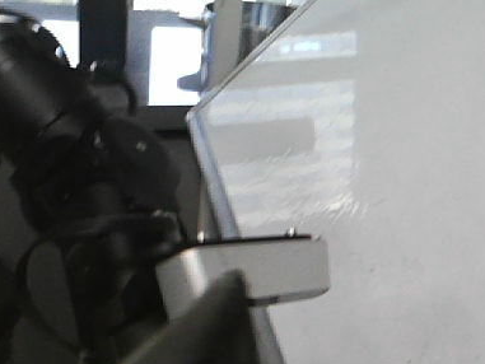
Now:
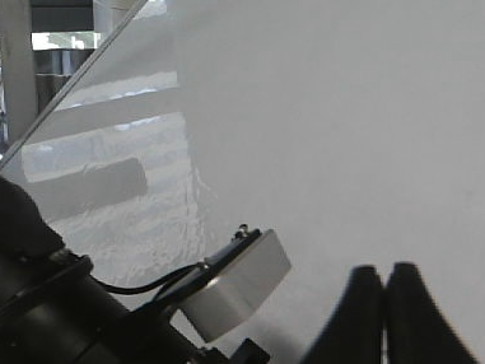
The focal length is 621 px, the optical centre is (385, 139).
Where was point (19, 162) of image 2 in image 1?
[216, 104]
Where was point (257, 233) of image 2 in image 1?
moved
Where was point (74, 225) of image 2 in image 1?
[259, 176]
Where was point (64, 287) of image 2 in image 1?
moved
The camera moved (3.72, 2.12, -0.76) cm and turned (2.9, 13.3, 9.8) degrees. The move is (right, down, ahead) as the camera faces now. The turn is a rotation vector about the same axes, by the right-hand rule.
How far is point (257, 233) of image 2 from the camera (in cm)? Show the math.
Same point in image 1: it moved, so can't triangulate
Depth ≈ 29.2 cm
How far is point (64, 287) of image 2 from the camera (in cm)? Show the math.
Same point in image 1: it moved, so can't triangulate
Depth ≈ 29.6 cm
